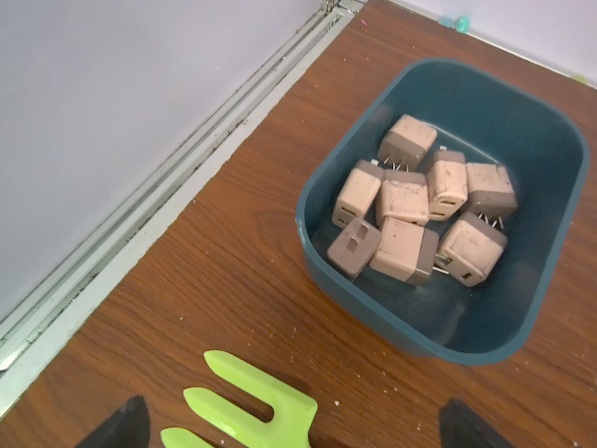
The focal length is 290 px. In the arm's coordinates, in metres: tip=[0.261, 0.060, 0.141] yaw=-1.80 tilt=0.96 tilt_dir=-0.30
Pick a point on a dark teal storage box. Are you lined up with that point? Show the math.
Dark teal storage box: pixel (546, 269)
Spot straight below the gripper: (272, 393)
Gap right in the image ≈ 0.175 m
Gap up in the image ≈ 0.067 m
Image right, in the arm's axes = (cos(yaw), sin(yaw)) = (cos(-1.80), sin(-1.80)) = (-0.227, -0.974)
Image up, in the arm's axes = (-sin(yaw), cos(yaw)) = (0.974, -0.227)
Move = gap right × image right + gap up × image up = 0.175 × (-0.227, -0.974) + 0.067 × (0.974, -0.227) = (0.026, -0.186) m
Target = tip + move = (0.261, 0.060) + (0.026, -0.186) = (0.287, -0.126) m
Length of the move = √(0.026² + (-0.186)²) = 0.188 m
Lined up (within 0.02 m)? 0.188 ≥ 0.02, so no
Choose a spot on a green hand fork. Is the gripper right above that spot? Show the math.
Green hand fork: pixel (255, 421)
Spot straight below the gripper: (272, 393)
Gap right in the image ≈ -0.011 m
Gap up in the image ≈ -0.015 m
Image right, in the arm's axes = (cos(yaw), sin(yaw)) = (cos(-1.80), sin(-1.80)) = (-0.227, -0.974)
Image up, in the arm's axes = (-sin(yaw), cos(yaw)) = (0.974, -0.227)
Move = gap right × image right + gap up × image up = -0.011 × (-0.227, -0.974) + (-0.015) × (0.974, -0.227) = (-0.012, 0.014) m
Target = tip + move = (0.261, 0.060) + (-0.012, 0.014) = (0.249, 0.074) m
Length of the move = √((-0.012)² + 0.014²) = 0.018 m
Lined up (within 0.02 m)? 0.018 < 0.02, so yes
